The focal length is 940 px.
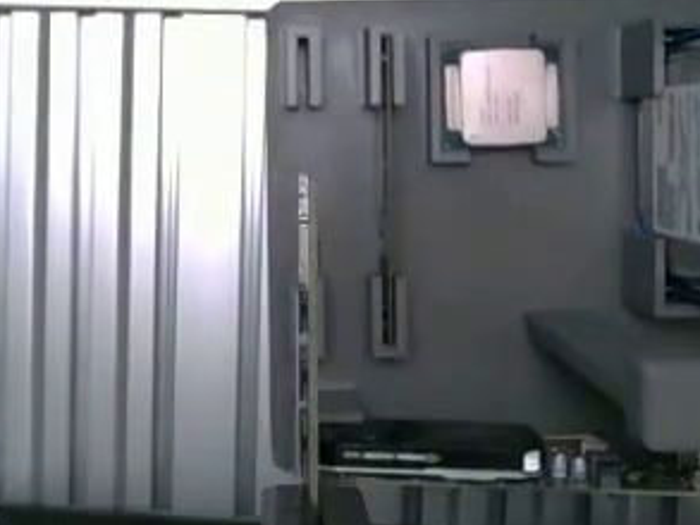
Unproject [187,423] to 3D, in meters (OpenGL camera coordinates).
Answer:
(-0.077, -0.075, -0.446)

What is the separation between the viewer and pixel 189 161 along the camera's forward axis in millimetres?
434

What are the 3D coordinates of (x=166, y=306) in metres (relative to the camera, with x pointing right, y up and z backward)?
(-0.087, -0.020, -0.440)

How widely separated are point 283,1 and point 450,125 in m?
0.094

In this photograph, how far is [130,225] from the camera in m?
0.434

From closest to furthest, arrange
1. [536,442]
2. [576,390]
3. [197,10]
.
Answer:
[536,442] < [197,10] < [576,390]

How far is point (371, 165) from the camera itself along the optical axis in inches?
17.02

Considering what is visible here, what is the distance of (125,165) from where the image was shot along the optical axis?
0.431m

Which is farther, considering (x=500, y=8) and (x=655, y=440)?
(x=500, y=8)

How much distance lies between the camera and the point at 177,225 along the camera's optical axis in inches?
17.18

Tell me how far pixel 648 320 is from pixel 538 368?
55mm

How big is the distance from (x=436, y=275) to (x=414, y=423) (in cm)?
6.9

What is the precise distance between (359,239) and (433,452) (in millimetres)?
105

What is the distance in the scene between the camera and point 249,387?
448mm

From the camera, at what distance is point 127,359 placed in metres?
0.440

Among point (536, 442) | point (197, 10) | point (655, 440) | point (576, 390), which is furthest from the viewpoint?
point (576, 390)

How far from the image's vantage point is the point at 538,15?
431mm

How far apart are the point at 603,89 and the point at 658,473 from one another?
16.9 cm

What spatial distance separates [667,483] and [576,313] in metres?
0.091

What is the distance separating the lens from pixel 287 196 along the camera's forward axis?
1.410ft

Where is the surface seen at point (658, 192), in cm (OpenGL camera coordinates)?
(13.0, 3.1, -41.7)

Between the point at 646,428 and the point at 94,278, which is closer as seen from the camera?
the point at 646,428

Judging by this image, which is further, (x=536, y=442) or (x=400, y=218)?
(x=400, y=218)
